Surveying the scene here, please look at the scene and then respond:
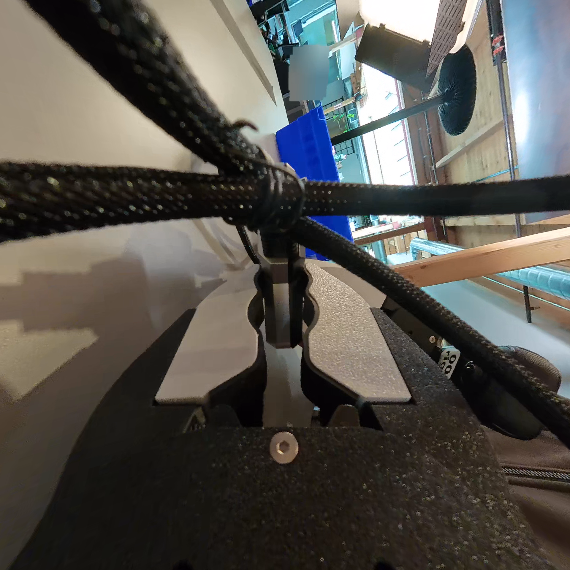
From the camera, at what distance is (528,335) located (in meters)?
2.686

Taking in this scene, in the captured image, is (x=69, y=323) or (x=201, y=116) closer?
(x=201, y=116)

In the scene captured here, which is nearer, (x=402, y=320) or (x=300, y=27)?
(x=402, y=320)

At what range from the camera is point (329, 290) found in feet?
0.340

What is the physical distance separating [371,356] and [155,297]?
0.117 metres

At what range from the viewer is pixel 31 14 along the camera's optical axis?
10.4cm

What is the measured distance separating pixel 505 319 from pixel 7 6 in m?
4.321

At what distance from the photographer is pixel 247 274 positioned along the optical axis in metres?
0.115

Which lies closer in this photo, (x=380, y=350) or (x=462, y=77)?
(x=380, y=350)

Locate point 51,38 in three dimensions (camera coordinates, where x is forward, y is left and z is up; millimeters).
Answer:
(109, 107, 113)

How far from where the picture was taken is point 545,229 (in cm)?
275.2

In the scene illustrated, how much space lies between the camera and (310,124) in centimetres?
46.7

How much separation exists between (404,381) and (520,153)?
243.0 cm

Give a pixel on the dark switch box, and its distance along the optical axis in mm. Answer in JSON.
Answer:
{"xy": [279, 301], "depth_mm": 109}

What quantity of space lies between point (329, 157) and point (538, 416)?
0.483m

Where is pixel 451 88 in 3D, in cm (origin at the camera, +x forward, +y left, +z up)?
(126.5, -88.0, 103.8)

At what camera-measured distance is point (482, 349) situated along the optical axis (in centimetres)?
7.3

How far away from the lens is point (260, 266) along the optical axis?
0.389 ft
